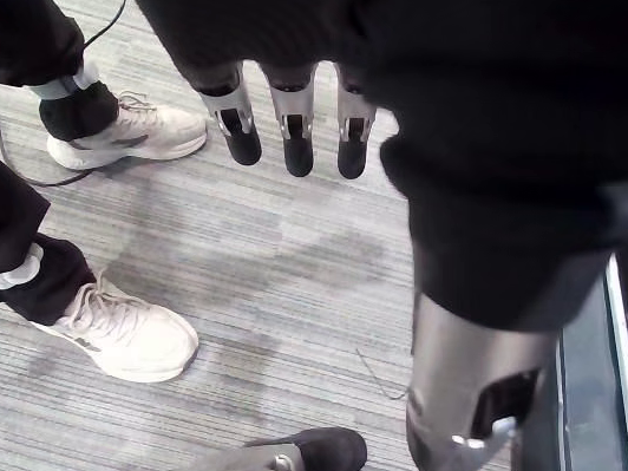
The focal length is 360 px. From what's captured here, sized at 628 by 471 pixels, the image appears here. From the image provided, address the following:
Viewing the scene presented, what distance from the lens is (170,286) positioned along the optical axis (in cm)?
60.1

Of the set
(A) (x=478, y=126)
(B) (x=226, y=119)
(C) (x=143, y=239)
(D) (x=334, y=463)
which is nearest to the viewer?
(A) (x=478, y=126)

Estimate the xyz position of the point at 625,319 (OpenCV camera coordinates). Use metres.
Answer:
(0.451, 0.121, 0.484)

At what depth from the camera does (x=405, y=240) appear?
700mm

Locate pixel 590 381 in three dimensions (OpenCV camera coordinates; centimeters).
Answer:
(37.8, 20.0, 45.5)

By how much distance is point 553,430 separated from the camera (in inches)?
17.15

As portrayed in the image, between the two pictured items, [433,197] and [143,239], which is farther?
[143,239]

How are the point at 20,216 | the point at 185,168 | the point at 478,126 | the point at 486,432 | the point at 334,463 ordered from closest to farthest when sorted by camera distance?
the point at 478,126
the point at 486,432
the point at 20,216
the point at 334,463
the point at 185,168

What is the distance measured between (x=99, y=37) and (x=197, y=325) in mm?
709

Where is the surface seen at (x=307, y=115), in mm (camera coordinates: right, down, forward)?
(-2, -54, 165)

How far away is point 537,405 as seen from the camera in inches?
19.06

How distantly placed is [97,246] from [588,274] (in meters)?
0.689

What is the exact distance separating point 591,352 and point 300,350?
1.398ft

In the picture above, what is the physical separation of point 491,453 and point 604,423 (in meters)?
0.514

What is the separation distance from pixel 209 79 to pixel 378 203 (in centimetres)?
65.3

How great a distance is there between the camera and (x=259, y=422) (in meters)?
0.512

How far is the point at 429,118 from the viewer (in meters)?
0.060

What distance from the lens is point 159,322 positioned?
0.515 meters

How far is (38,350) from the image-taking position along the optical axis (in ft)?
1.750

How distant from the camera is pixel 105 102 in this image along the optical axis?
0.646 metres

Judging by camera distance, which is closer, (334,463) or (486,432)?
(486,432)

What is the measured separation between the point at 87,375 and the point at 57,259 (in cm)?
17.8

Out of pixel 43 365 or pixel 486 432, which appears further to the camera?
pixel 43 365
